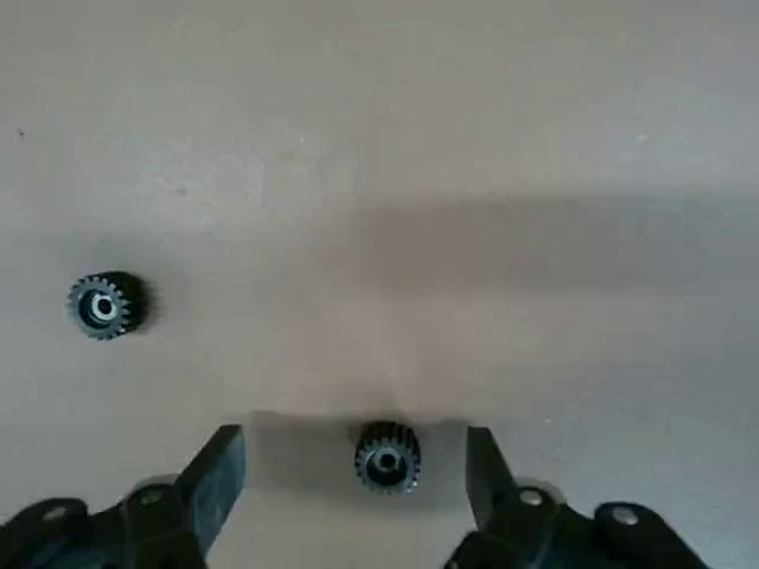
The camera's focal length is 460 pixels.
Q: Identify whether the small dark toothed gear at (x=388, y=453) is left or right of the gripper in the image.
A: right
